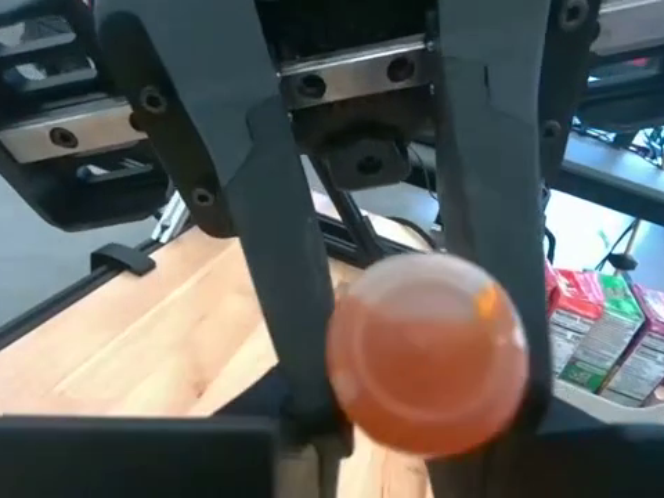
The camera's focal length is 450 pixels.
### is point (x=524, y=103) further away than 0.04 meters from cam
Yes

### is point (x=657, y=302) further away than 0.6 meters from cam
No

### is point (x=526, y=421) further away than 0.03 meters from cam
Yes

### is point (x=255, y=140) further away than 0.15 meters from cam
No

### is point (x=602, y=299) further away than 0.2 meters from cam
Yes

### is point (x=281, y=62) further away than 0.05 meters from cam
Yes

